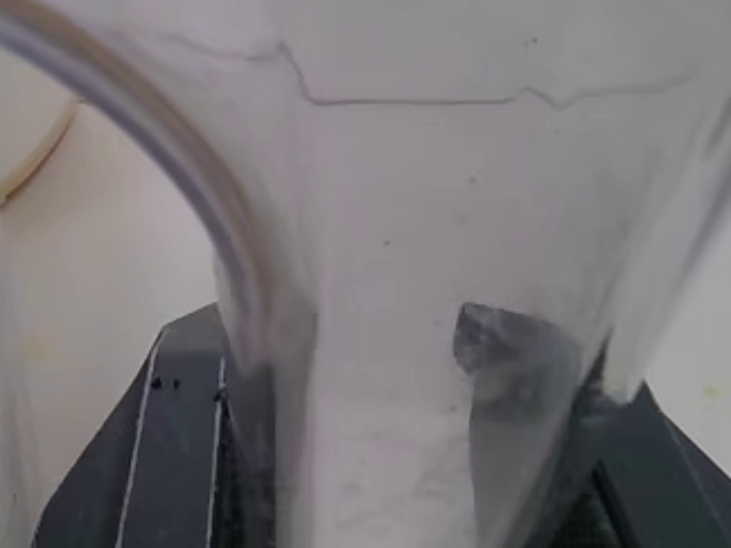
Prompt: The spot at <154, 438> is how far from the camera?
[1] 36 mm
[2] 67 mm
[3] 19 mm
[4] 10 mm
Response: [2]

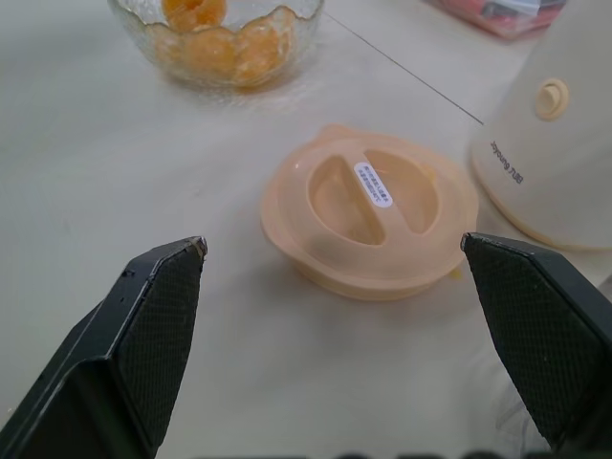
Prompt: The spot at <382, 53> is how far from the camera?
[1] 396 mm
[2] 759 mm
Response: [1]

